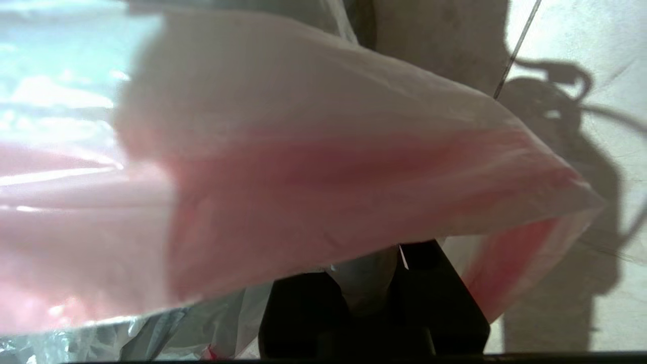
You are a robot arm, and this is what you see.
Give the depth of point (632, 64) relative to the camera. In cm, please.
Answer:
22.6 cm.
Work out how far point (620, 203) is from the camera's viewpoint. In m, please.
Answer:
0.260 m.
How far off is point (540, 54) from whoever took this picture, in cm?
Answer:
24.3 cm.
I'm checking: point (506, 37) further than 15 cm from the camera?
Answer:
Yes.
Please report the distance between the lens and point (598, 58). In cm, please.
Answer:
23.2 cm.
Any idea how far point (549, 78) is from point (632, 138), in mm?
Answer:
77 mm.
